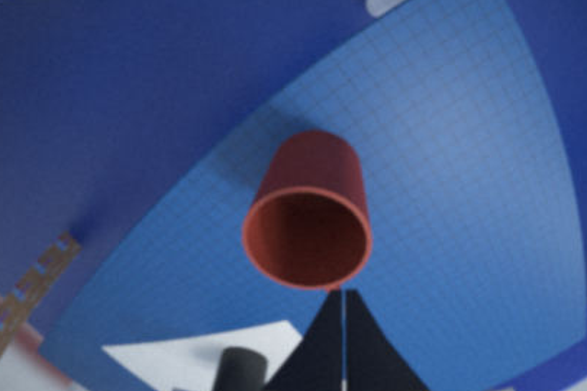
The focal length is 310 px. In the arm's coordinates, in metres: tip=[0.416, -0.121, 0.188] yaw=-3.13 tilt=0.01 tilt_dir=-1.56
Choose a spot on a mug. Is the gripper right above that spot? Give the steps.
Mug: pixel (310, 222)
Going straight down, the gripper lands at: (341, 157)
Offset right in the image ≈ -0.026 m
Offset up in the image ≈ -0.052 m
Image right, in the arm's axes = (cos(yaw), sin(yaw)) = (cos(-3.13), sin(-3.13)) = (-1.000, -0.012)
Image up, in the arm's axes = (-sin(yaw), cos(yaw)) = (0.012, -1.000)
Move = offset right · image right + offset up · image up = -0.026 · (-1.000, -0.012) + (-0.052) · (0.012, -1.000) = (0.025, 0.052) m
Goal = tip + move = (0.416, -0.121) + (0.025, 0.052) = (0.441, -0.069) m
Length of the move = √(0.025² + 0.052²) = 0.058 m
Lined up (within 0.02 m)? 0.058 ≥ 0.02, so no
